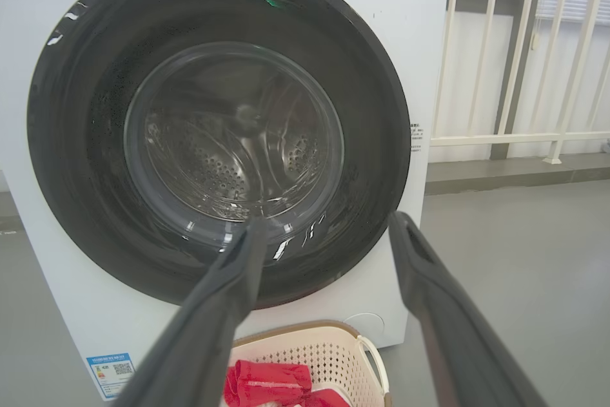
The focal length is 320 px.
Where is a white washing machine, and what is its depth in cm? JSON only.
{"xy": [205, 76], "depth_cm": 41.6}
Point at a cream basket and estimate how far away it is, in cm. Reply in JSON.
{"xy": [320, 344], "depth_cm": 60.3}
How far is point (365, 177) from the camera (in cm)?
47.7
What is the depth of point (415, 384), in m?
0.634
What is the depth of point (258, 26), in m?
0.377
